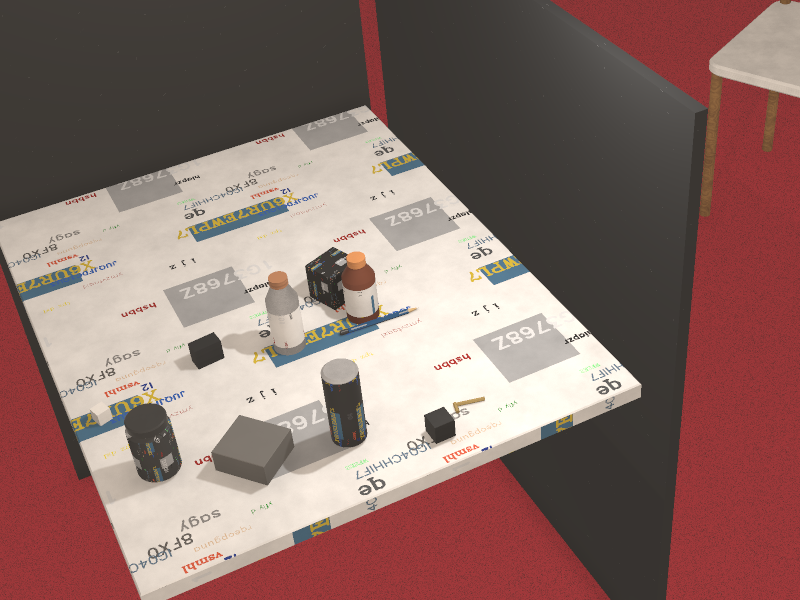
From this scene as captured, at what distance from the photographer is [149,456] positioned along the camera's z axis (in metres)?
1.706

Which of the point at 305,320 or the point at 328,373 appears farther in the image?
the point at 305,320

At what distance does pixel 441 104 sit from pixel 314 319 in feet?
1.783

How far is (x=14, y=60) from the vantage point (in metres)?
2.150

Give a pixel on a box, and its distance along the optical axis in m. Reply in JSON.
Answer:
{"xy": [253, 449], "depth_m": 1.728}

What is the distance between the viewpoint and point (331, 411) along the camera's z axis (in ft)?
5.662

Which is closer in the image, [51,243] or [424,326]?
[424,326]

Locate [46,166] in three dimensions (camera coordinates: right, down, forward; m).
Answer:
(-0.662, -0.250, 2.288)

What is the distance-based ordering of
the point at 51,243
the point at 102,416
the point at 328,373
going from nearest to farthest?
the point at 328,373, the point at 102,416, the point at 51,243

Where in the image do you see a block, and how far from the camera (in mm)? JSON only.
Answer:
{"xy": [206, 350], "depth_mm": 1918}

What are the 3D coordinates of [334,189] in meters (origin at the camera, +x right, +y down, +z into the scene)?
(-0.123, -0.208, 2.297)

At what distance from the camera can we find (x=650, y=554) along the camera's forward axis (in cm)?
213.0

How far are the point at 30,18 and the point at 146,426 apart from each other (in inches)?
33.27

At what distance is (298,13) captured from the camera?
7.700 ft

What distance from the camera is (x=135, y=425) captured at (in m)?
1.691

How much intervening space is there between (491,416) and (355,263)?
331 millimetres

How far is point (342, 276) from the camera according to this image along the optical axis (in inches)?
76.69

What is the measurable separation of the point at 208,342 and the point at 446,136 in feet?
2.231

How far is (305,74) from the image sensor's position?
242.8 cm
